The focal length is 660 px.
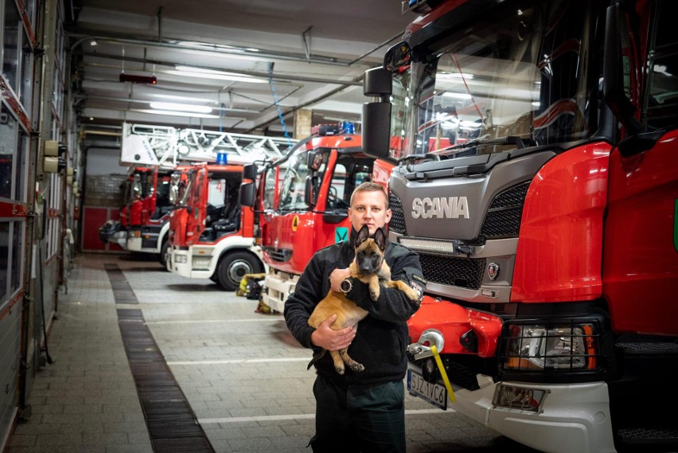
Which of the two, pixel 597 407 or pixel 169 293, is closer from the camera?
pixel 597 407

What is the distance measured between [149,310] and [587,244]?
987cm

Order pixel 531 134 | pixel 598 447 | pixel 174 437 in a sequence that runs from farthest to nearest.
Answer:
pixel 174 437, pixel 531 134, pixel 598 447

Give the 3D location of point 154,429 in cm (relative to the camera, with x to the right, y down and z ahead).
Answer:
(-150, 165, 533)

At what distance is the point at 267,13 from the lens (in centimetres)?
1259

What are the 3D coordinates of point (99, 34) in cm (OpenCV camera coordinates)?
(-465, -372, 1270)

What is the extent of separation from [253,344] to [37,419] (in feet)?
12.8

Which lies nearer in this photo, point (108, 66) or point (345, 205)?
point (345, 205)

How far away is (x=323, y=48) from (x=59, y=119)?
19.3ft

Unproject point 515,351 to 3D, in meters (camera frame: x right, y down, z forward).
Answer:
(0.97, 0.69, 3.62)

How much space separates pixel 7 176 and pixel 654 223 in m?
4.09

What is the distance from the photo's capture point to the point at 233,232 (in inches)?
589

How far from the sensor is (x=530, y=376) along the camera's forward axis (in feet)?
11.5

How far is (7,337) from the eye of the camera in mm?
4609

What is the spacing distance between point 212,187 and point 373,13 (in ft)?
23.0

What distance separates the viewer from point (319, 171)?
955 centimetres

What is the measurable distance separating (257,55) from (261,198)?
3.49 m

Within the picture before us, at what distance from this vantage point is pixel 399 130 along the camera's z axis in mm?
5598

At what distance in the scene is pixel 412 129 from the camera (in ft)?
17.7

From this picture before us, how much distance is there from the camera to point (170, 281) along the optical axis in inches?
694

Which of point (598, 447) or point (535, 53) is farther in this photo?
point (535, 53)

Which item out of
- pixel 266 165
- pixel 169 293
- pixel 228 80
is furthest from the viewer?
pixel 228 80

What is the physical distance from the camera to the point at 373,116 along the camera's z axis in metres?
5.33
